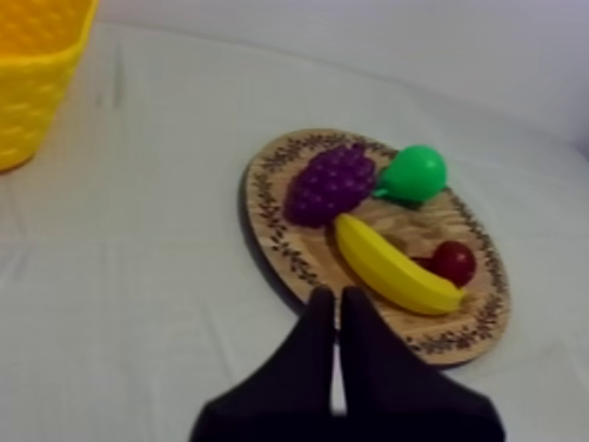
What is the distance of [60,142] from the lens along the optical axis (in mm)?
390

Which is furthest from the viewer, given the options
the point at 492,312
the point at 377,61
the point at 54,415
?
the point at 377,61

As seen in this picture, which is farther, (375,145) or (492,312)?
(375,145)

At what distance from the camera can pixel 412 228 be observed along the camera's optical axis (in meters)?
0.505

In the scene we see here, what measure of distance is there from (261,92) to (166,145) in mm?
204

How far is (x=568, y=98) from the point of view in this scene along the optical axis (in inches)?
39.14

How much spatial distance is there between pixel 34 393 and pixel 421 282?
1.038ft

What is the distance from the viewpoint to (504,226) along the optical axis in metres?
0.612

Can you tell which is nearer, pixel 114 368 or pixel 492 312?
pixel 114 368

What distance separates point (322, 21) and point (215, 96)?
0.885 feet

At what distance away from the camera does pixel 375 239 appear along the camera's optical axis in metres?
0.405

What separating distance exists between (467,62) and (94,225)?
0.785m

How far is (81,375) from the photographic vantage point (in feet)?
0.822

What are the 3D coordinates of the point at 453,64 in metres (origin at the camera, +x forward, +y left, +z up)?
(0.834, -0.314, 0.317)

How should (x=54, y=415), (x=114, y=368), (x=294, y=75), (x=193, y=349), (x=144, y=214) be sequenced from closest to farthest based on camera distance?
(x=54, y=415), (x=114, y=368), (x=193, y=349), (x=144, y=214), (x=294, y=75)

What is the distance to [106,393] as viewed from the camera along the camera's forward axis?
249mm

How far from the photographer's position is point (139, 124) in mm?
457

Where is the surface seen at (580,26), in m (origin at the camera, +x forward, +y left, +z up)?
(0.834, -0.655, 0.460)

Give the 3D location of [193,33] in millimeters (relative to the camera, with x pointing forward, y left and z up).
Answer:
(657, 162, 292)

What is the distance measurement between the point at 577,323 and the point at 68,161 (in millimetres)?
616

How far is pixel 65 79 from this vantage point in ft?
1.018

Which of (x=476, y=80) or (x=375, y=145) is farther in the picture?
(x=476, y=80)

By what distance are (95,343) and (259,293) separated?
0.447ft
